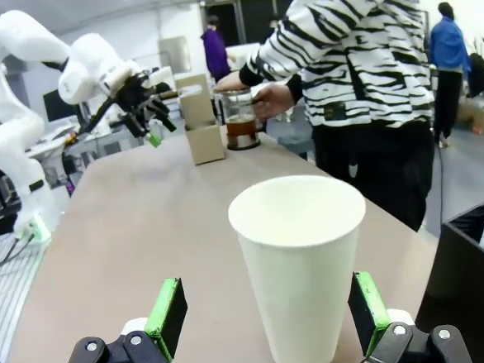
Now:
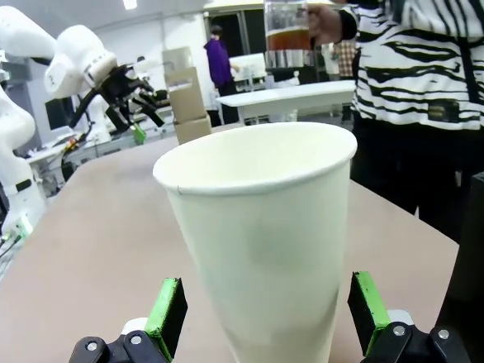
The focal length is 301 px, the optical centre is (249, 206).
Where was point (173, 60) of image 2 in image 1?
[169, 50]
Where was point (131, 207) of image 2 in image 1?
[152, 211]
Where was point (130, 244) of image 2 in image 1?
[158, 248]
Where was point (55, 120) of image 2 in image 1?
[54, 112]
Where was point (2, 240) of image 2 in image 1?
[16, 239]
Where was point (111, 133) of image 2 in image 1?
[112, 126]
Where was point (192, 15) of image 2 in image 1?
[188, 4]
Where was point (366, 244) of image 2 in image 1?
[364, 250]
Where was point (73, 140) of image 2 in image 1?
[73, 133]
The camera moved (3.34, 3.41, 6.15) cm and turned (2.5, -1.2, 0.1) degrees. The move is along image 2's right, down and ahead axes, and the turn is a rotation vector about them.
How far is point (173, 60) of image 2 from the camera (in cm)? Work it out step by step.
In image 1: (169, 50)
Lens distortion: too large to triangulate
Depth ≈ 567.3 cm
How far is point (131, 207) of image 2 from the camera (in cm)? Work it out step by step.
In image 1: (152, 211)
Lens distortion: too large to triangulate
Depth ≈ 52.1 cm
